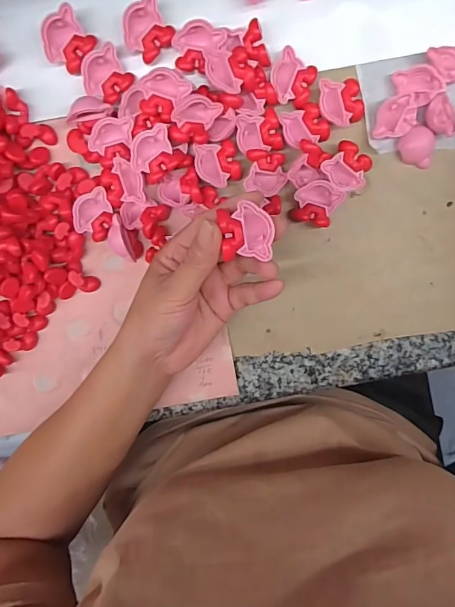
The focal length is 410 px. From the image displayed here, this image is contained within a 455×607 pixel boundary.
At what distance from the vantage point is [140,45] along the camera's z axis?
30.4 cm

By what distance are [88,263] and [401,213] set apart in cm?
26.5

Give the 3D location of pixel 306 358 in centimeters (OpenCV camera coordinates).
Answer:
(6.9, 4.8, 35.9)

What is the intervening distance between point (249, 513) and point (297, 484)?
0.040 metres

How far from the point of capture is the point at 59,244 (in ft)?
1.101

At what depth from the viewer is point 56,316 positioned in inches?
13.86

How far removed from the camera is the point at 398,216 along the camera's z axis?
1.123ft

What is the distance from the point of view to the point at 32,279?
1.051ft

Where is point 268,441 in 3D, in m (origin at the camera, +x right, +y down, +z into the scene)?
(0.033, 0.111, 0.333)

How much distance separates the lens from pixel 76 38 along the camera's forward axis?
296 millimetres

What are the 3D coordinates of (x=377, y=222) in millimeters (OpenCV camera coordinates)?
(125, -68, 343)

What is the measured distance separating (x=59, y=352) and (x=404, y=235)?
30.9cm

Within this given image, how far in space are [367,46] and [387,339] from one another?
0.237 meters

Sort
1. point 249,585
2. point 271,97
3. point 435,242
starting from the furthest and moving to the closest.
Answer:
point 435,242 > point 271,97 > point 249,585

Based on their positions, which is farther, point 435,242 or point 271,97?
point 435,242

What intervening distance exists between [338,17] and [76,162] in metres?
0.232

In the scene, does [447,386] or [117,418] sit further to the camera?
[447,386]

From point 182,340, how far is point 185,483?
0.321 ft

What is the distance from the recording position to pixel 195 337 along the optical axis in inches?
11.84

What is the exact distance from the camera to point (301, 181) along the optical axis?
1.073 feet

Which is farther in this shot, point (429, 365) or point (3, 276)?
point (429, 365)

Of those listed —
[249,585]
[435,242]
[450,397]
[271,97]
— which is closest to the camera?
[249,585]

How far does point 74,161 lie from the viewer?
333mm
